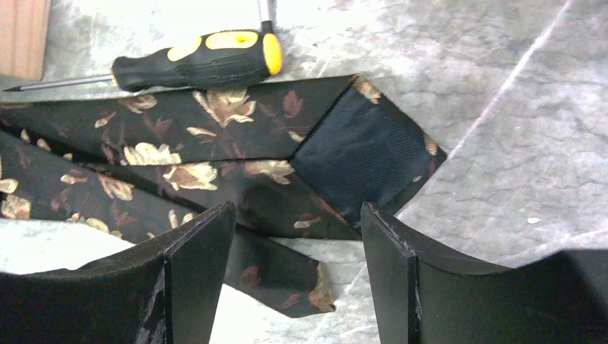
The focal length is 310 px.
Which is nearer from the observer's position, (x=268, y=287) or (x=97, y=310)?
(x=97, y=310)

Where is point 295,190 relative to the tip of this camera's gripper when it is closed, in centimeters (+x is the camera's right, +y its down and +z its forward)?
(-0.1, -0.9, 0.1)

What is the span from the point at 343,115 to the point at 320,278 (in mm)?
79

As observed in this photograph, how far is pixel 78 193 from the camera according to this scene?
158mm

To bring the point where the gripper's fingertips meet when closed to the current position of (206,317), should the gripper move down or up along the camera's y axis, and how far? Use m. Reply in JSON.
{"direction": "down", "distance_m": 0.034}

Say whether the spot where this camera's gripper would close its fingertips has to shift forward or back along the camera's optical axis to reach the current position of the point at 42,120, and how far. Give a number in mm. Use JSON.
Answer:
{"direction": "forward", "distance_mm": 21}

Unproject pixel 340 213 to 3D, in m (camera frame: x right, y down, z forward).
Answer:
(0.015, 0.021, 0.150)

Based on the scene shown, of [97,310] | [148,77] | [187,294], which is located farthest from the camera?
[148,77]

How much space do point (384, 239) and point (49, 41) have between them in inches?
8.15

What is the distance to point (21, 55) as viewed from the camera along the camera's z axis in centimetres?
16.0

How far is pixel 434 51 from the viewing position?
0.14m

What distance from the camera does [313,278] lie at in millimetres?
152

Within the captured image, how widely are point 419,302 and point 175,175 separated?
13.3 cm

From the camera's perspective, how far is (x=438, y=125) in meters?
0.15

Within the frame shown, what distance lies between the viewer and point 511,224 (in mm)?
146

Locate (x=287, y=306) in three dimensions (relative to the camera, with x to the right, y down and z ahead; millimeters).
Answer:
(-11, 69, 158)

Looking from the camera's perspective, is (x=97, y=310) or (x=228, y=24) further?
(x=228, y=24)

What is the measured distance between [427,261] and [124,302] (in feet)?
0.22

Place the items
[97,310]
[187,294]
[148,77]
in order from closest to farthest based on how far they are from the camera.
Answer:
[97,310]
[187,294]
[148,77]

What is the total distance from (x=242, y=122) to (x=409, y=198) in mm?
88

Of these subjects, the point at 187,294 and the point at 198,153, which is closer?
the point at 187,294

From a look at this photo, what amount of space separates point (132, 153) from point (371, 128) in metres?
0.12

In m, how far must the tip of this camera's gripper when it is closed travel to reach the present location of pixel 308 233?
0.02

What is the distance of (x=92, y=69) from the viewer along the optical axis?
17.0 cm

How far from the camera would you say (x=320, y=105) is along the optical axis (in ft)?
0.48

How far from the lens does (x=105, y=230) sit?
163mm

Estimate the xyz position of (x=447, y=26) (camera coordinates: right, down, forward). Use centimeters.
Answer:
(6.4, -6.7, 14.3)
